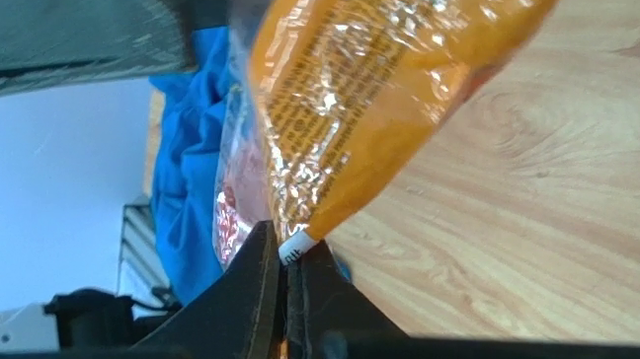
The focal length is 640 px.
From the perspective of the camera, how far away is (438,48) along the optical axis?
10.3cm

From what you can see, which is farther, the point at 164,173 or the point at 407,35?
the point at 164,173

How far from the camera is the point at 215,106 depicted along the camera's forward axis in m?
0.503

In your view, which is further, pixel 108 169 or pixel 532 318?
pixel 108 169

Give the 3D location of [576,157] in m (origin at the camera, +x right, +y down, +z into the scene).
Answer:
(0.106, -0.009, 0.270)

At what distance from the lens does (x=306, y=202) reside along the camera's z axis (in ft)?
0.369

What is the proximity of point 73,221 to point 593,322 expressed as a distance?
0.679 m

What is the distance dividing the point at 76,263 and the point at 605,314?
0.707m

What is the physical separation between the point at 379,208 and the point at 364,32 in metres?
0.279

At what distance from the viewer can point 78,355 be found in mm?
34

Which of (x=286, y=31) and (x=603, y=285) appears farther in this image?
(x=603, y=285)

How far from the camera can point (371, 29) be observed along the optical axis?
0.105 meters

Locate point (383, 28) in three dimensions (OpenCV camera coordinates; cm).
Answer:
(1.0, -2.5, 10.4)

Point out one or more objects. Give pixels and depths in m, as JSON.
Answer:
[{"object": "orange blister pack", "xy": [430, 4], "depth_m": 0.102}]

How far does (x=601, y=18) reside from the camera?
26.0cm

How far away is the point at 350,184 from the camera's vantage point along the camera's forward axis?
11.1 centimetres

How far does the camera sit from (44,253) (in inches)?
31.06

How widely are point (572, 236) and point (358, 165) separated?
0.191m
